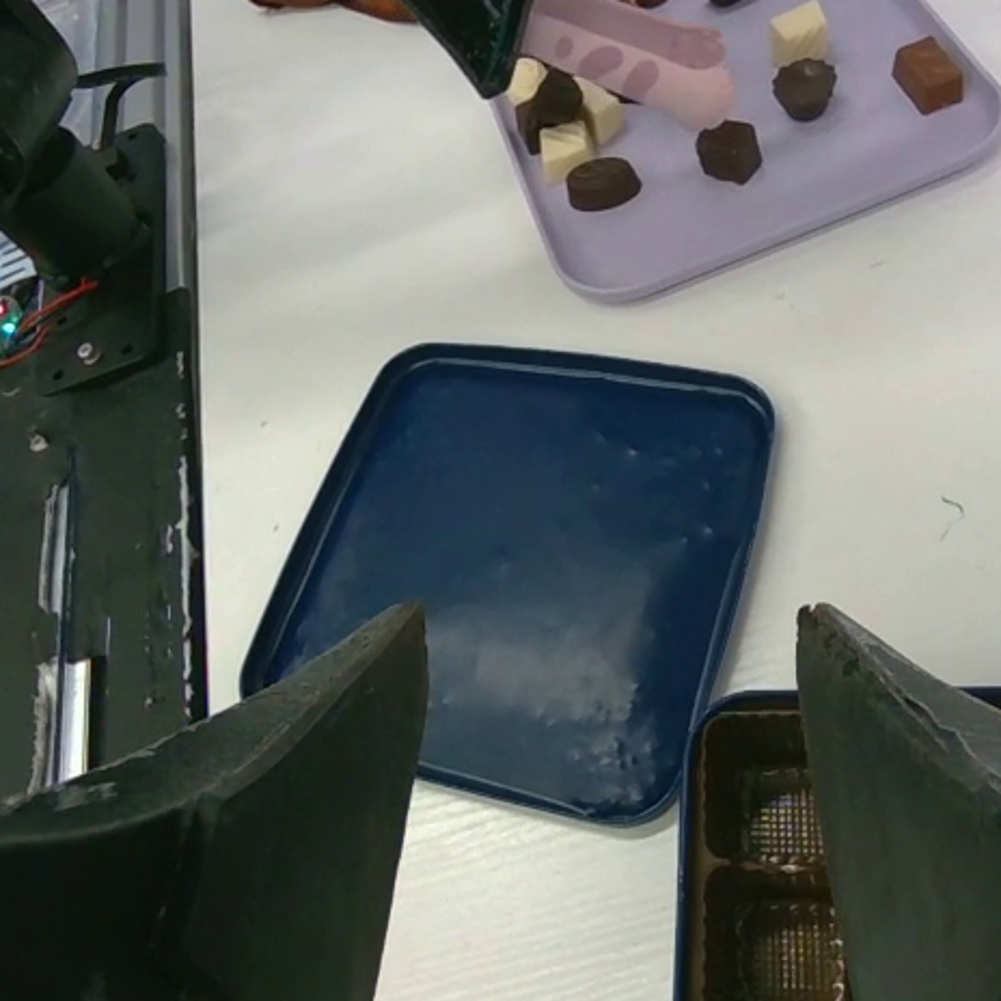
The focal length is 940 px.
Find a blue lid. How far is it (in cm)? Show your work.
Pixel: (538, 503)
Edge pixels: (451, 783), (565, 353)
Size in the image = √((565 − 451)² + (783 − 353)²) = 445 px
Real size ≈ 19.0 cm
Depth = focal length × real size ÷ size in the image = 940 × 19.0 ÷ 445 = 40.1 cm
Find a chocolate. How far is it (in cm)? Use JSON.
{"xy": [803, 80], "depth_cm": 43.9}
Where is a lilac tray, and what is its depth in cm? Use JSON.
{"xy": [848, 158], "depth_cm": 43.8}
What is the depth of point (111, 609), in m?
0.41
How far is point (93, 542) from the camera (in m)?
0.43
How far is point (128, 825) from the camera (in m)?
0.06
